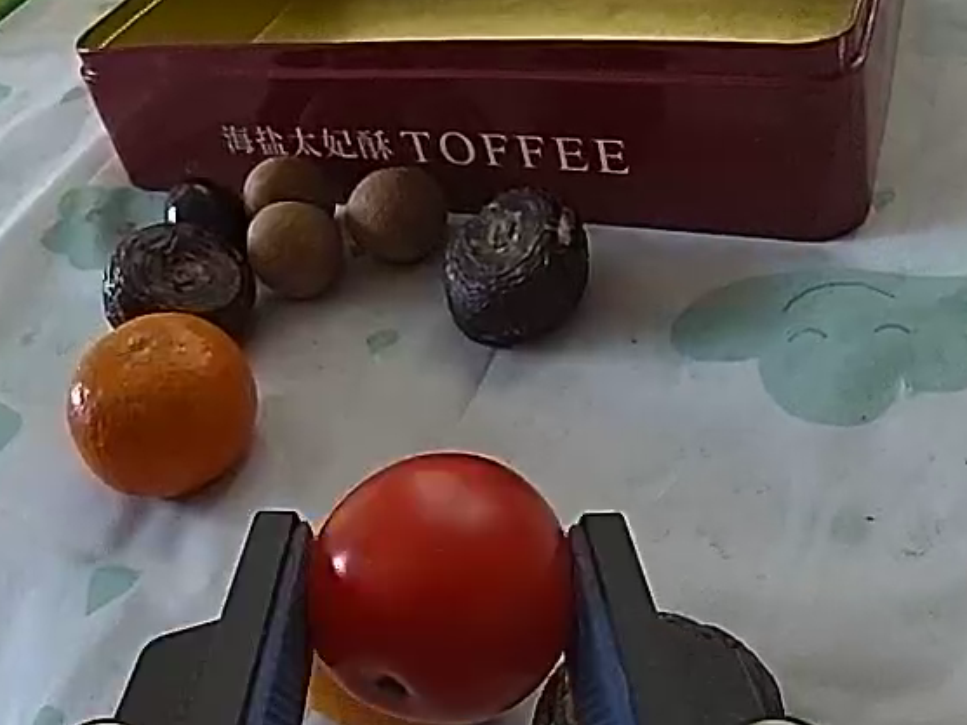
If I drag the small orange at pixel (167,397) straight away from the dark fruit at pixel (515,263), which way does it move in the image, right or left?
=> left
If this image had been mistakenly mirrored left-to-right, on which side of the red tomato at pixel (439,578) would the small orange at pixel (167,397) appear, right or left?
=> right
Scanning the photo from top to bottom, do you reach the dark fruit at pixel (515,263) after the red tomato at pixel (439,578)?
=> no
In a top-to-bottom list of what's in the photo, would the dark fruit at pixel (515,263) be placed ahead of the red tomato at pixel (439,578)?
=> yes
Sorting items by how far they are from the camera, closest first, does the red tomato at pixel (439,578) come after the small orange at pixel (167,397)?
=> no
